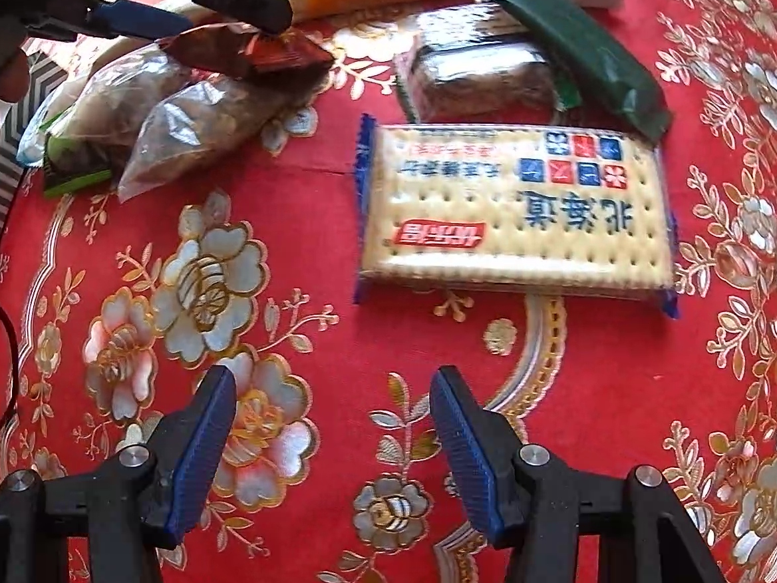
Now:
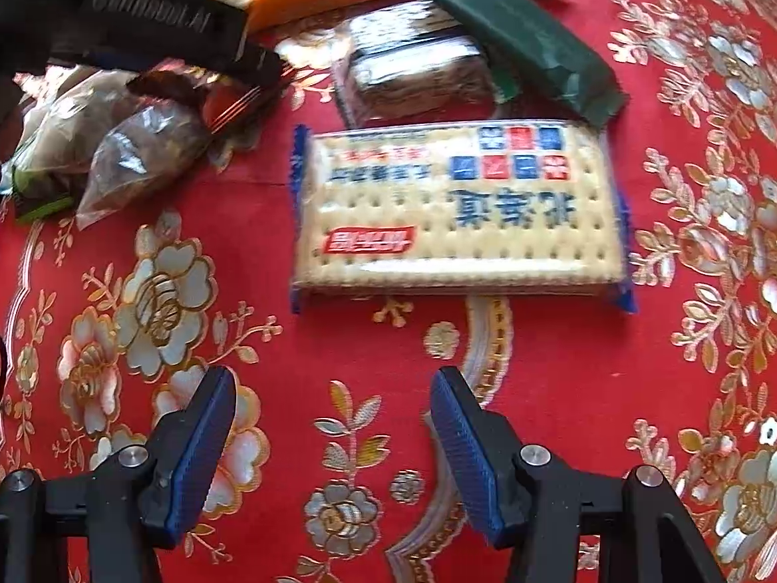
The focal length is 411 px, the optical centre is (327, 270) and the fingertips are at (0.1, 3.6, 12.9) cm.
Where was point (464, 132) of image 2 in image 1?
[531, 135]
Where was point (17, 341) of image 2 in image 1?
[38, 319]
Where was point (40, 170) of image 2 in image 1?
[78, 137]
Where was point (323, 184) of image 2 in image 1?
[394, 174]
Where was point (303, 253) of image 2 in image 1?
[371, 242]
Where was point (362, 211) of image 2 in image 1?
[433, 204]
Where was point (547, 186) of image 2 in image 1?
[608, 194]
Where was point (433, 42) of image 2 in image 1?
[500, 45]
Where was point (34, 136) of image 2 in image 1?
[74, 104]
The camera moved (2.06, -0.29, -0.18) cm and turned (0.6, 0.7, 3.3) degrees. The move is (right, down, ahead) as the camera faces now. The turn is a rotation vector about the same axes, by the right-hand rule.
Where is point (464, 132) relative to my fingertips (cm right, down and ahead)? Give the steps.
Same point in image 1: (531, 135)
Lens distortion: too large to triangulate
Depth ≈ 12.8 cm
Right of the camera ≈ 4.7 cm
Down from the camera ≈ -4.7 cm
Offset = (right, down, depth) − fingertips = (4.7, -4.7, 12.8) − (0.1, 3.6, 12.9) = (4.6, -8.3, -0.1) cm
Between the fingers? no
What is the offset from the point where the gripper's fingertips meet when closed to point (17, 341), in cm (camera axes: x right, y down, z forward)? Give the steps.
Same point in image 1: (38, 319)
Lens distortion: too large to triangulate
Depth ≈ 20.4 cm
Right of the camera ≈ -19.7 cm
Down from the camera ≈ 4.5 cm
Offset = (right, down, depth) − fingertips = (-19.7, 4.5, 20.4) − (0.1, 3.6, 12.9) = (-19.8, 0.9, 7.5) cm
Between the fingers? no
